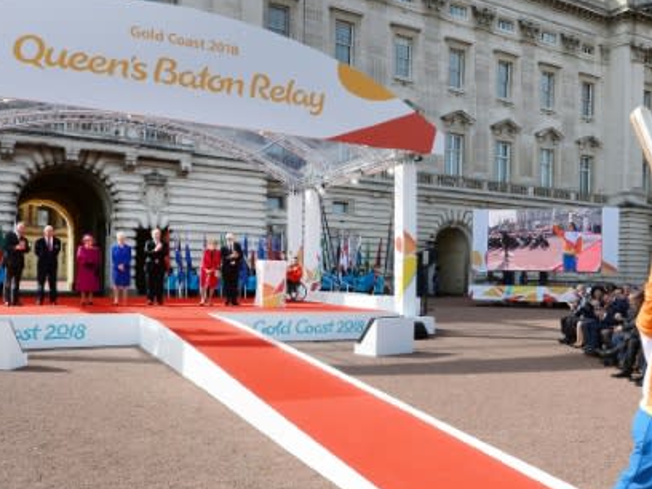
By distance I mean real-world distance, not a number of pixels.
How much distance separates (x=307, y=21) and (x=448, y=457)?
30821mm

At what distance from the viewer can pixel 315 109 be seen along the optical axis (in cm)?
1264

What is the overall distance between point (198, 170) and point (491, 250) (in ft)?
46.0

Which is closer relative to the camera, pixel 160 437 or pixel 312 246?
pixel 160 437

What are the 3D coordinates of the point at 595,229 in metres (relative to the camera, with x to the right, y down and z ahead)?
(11.89, -0.66, 29.94)

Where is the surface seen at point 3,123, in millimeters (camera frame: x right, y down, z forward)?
(-6700, -2507, 14057)

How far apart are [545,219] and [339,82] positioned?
20132 millimetres

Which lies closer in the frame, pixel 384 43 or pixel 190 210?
pixel 190 210

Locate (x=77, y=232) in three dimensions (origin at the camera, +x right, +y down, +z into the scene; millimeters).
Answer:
(-12300, -585, 33415)

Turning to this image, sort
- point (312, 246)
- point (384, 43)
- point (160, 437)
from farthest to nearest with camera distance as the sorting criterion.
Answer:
point (384, 43)
point (312, 246)
point (160, 437)

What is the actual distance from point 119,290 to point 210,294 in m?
2.21

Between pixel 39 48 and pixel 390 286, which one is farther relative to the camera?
pixel 390 286

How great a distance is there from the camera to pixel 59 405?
736 centimetres

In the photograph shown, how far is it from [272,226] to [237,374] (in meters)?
24.0

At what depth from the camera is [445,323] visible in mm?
20532

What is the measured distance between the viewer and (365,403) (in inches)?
278

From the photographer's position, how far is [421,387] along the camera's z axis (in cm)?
934

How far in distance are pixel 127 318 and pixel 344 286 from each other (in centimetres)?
1322

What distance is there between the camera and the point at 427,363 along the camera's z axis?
38.1ft

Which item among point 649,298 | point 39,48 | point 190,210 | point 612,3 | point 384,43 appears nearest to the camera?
point 649,298

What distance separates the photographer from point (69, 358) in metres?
10.5

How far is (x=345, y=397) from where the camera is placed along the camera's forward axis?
728cm

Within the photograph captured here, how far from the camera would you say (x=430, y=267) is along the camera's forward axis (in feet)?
109
